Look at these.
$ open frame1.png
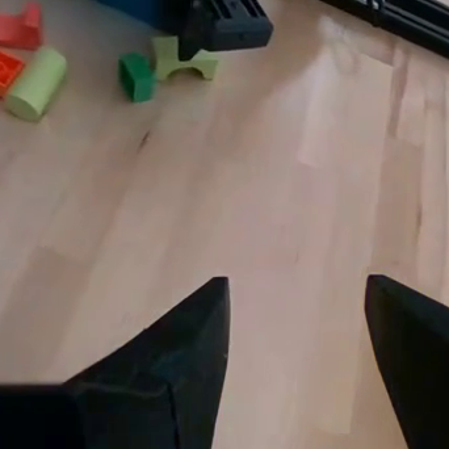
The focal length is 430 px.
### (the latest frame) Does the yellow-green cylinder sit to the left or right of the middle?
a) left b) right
a

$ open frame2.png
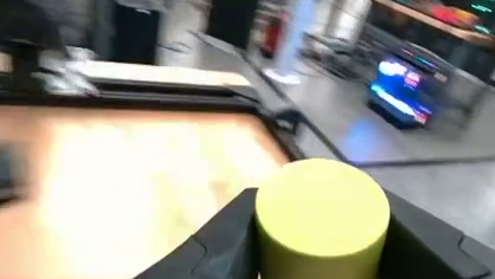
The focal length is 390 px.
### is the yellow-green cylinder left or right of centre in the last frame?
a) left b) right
b

